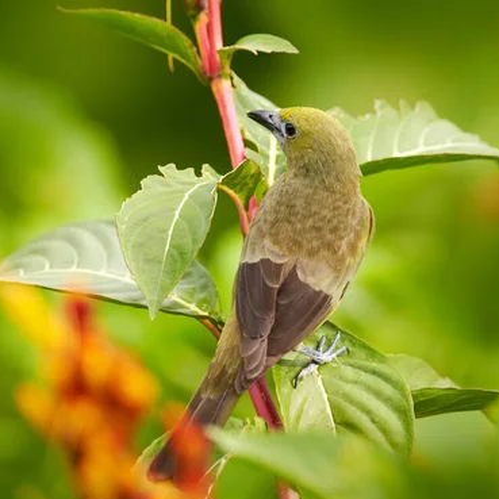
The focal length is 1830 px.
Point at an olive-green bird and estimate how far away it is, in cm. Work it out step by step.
Location: (287, 264)
Endpoints: (168, 478), (341, 126)
Size in the image = sqrt((341 - 168)^2 + (478 - 126)^2) = 392 px
Actual size: about 16.2 cm
Depth = focal length * actual size / size in the image = 1830 * 16.2 / 392 = 75.6 cm
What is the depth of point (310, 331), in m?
0.74
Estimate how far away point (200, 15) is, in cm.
72.0
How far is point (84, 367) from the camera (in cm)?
54.2
